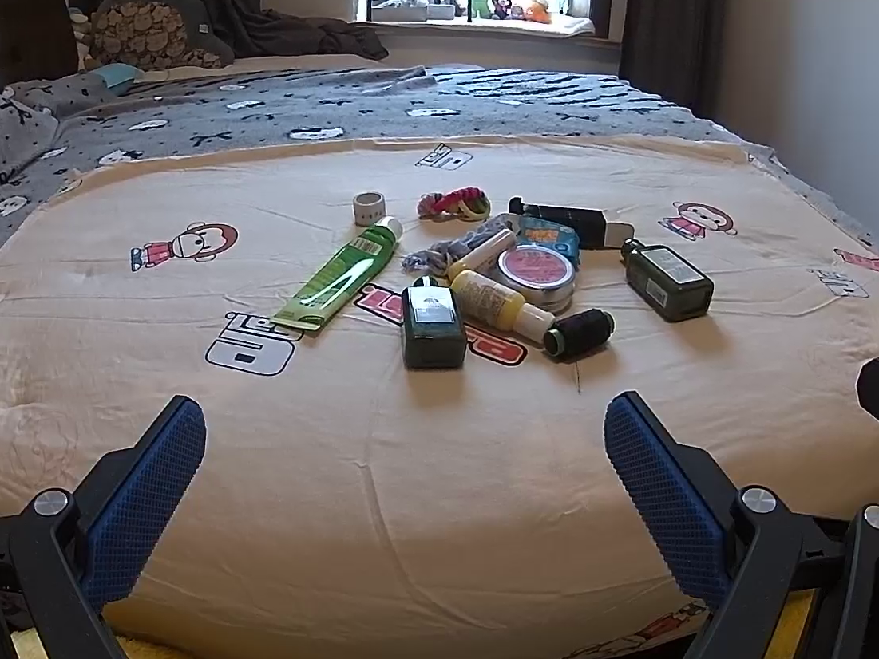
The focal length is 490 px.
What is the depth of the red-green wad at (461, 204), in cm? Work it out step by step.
Physical size: about 7.7 cm
Edges: (417, 204), (489, 204)
Size in pixels = 489 - 417 = 72 px
Depth = focal length * physical size / size in pixels = 490 * 7.7 / 72 = 52.4 cm
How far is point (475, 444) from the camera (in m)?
0.270
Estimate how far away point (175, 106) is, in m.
1.026
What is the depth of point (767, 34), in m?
1.345
